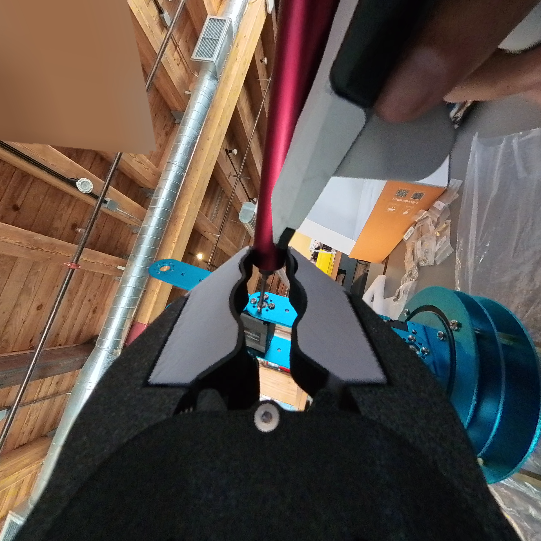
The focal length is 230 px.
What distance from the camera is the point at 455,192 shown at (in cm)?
32.4

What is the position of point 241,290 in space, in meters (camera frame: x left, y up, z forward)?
(0.013, -0.009, 0.101)

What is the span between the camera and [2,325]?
2.039 metres

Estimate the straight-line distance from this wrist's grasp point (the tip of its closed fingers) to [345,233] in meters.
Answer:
0.534

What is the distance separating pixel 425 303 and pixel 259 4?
5.394 metres

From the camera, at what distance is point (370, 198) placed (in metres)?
0.647

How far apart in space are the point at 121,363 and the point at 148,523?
0.131 feet

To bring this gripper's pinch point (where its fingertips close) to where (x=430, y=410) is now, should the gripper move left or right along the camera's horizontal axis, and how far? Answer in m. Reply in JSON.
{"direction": "right", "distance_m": 0.040}

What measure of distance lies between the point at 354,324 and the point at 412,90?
7.4 centimetres

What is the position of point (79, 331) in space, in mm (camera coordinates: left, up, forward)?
(2313, -740, 2742)

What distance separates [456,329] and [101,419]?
0.567ft

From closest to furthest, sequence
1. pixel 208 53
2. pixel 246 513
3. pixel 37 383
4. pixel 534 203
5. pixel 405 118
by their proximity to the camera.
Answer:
pixel 246 513, pixel 405 118, pixel 534 203, pixel 37 383, pixel 208 53

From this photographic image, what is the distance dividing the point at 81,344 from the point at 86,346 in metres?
0.128

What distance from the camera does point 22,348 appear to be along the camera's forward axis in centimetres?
223.0

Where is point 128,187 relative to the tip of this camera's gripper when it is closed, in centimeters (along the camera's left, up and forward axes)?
(181.5, 105.1, 275.1)

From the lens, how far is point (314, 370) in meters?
0.068

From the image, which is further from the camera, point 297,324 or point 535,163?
point 535,163

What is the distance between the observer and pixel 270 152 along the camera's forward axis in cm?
9.8

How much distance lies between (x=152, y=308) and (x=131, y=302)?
37.0cm

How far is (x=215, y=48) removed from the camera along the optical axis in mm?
2814

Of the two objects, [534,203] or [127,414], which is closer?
[127,414]

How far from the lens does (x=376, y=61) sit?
0.060 m

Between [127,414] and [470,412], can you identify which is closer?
[127,414]

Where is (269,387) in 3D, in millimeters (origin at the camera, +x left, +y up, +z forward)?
(14, -1307, 2547)

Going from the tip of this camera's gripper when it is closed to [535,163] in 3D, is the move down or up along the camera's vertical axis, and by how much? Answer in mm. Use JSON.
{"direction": "up", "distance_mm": 81}

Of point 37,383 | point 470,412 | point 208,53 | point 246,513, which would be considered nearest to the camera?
point 246,513

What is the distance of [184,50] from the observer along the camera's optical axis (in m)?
3.181
